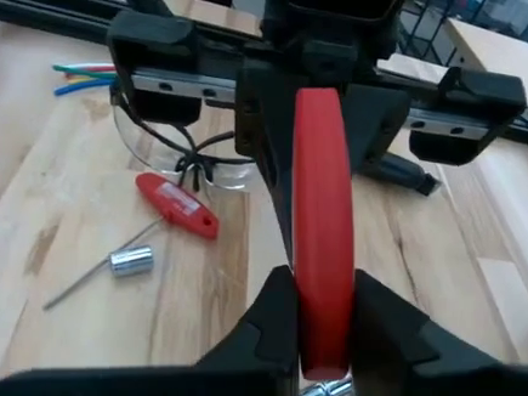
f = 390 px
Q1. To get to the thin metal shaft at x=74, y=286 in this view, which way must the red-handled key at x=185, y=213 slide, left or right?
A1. Left

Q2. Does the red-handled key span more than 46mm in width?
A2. No

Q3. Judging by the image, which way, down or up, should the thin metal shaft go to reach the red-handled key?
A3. Up

